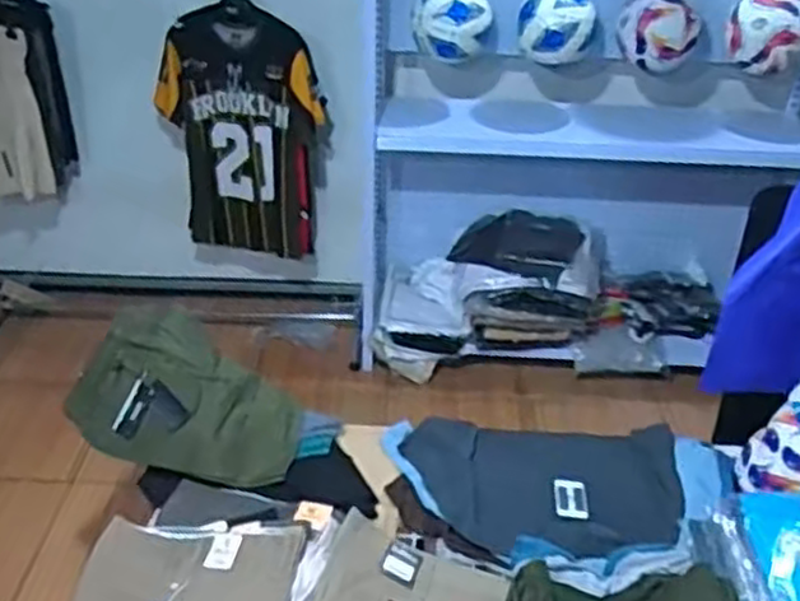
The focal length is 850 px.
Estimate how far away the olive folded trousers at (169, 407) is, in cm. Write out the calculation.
Endpoints: (94, 353), (288, 469)
Real size ≈ 41.1 cm
Size in pixels = √((288 - 94)² + (469 - 353)²) = 226 px
Depth = focal length × real size / size in pixels = 850 × 41.1 / 226 = 154.6 cm
